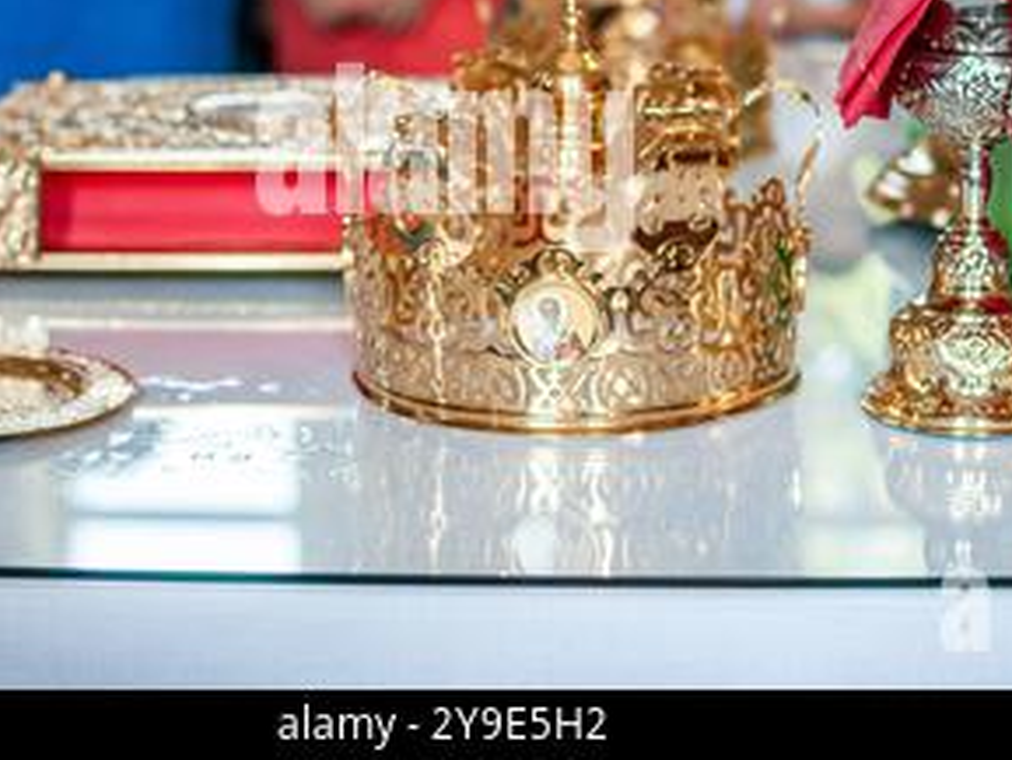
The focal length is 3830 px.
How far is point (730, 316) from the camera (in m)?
1.684
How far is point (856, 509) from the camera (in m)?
1.552
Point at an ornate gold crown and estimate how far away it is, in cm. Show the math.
Position in the image: (576, 250)
Edge pixels: (348, 267), (807, 232)
Span in pixels = sqrt((807 - 348)^2 + (267 - 232)^2) = 460 px
Actual span ≈ 20.3 cm
Distance from the camera = focal length * actual span / span in pixels = 3830 * 20.3 / 460 = 169.0 cm
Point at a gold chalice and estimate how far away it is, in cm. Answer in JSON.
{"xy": [971, 285], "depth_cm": 166.4}
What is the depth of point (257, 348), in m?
1.815
